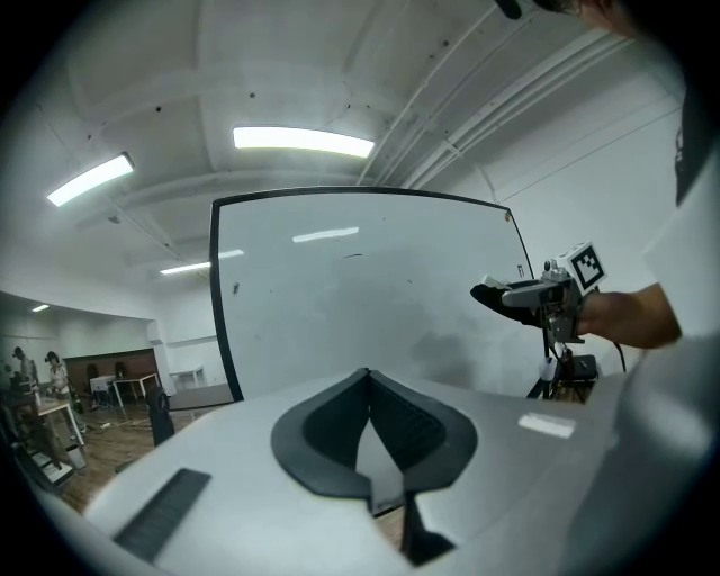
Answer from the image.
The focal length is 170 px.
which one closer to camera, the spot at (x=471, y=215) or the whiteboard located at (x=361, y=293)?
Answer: the whiteboard located at (x=361, y=293)
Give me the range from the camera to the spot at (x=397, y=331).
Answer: 37 centimeters
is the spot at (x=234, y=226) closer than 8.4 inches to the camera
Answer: no
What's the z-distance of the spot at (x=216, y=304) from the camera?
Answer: 27 centimeters
